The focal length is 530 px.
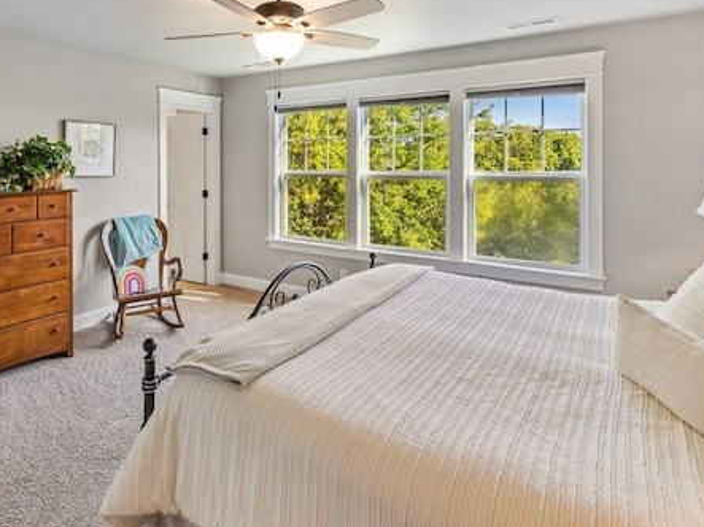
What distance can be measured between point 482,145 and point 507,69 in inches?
24.4

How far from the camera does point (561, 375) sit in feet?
5.60

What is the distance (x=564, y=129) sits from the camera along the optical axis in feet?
14.0

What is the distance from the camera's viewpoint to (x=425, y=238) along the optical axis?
498 cm

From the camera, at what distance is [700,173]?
3829 millimetres

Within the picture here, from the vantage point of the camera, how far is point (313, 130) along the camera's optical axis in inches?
217

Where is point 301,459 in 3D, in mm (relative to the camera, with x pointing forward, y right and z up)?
(1275, -127, -478)

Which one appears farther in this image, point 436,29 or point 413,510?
point 436,29

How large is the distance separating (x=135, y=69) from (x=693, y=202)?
465 cm

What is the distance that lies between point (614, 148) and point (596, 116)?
0.26m

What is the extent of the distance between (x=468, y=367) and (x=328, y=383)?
49 cm

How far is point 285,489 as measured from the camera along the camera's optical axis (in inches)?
50.8

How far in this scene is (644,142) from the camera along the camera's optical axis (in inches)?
156

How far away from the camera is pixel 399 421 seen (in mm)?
1311

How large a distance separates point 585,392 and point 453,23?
9.87 feet

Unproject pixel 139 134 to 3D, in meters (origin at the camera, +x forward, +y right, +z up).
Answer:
(4.89, -2.06, 1.25)

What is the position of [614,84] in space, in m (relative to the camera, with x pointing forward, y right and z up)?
(4.01, 1.85, 1.28)

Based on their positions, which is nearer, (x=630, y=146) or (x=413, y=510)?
(x=413, y=510)

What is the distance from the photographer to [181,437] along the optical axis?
1.51m

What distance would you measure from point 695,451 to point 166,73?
17.0ft

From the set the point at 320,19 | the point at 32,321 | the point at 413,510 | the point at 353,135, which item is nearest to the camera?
the point at 413,510

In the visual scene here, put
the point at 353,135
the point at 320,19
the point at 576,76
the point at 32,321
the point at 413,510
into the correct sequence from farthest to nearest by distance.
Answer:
the point at 353,135 > the point at 576,76 > the point at 32,321 > the point at 320,19 > the point at 413,510

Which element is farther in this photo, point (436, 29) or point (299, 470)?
point (436, 29)
